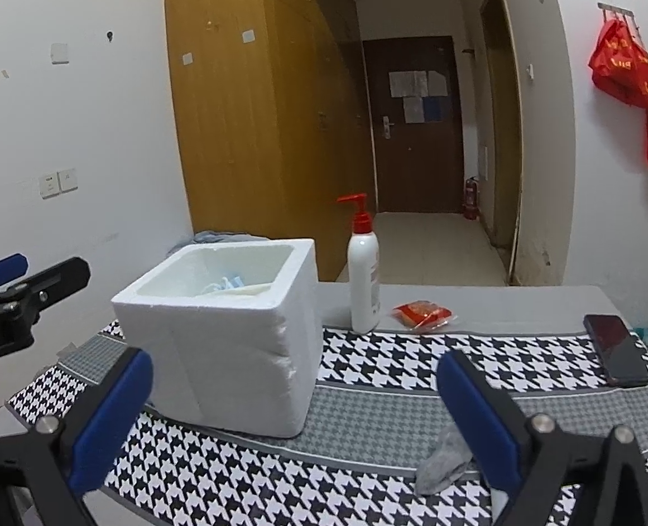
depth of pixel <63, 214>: 100 cm
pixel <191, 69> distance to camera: 142 cm
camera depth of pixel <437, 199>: 378 cm
